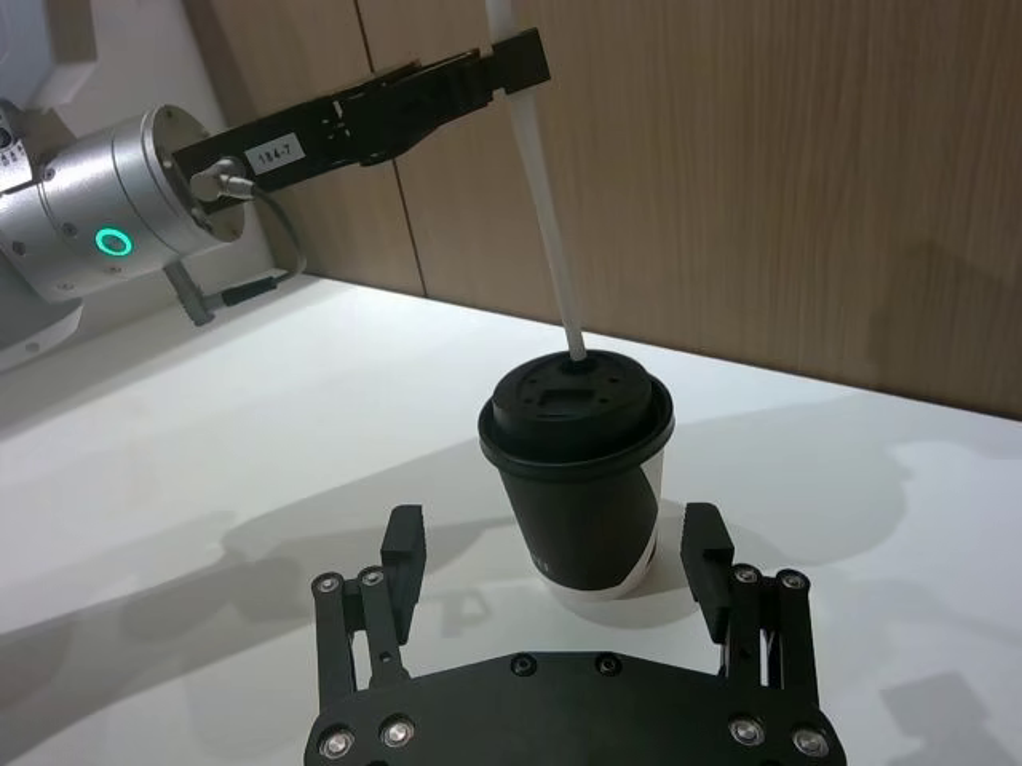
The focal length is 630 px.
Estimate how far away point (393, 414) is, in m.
0.504
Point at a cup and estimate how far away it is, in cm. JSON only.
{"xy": [572, 431], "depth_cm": 25.6}
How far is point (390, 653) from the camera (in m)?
0.134
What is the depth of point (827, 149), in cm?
37.4
